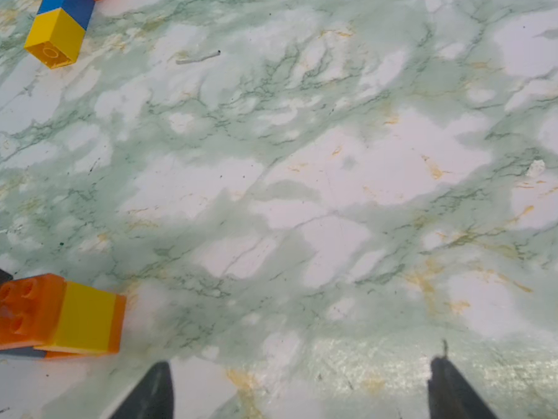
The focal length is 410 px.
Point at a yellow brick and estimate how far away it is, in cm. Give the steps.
Location: (56, 35)
Edges: (45, 64), (66, 12)
Size in the image = √((66 − 45)² + (64 − 12)²) = 56 px
True size ≈ 5.1 cm
Distance = focal length × true size / size in the image = 410 × 5.1 / 56 = 37.3 cm
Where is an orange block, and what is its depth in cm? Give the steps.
Location: (11, 314)
Edges: (0, 284), (8, 349)
Size in the image = √((8 − 0)² + (349 − 284)²) = 65 px
True size ≈ 3.4 cm
Distance = focal length × true size / size in the image = 410 × 3.4 / 65 = 21.4 cm
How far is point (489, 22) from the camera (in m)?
0.276
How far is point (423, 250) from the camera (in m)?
0.225
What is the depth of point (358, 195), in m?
0.250
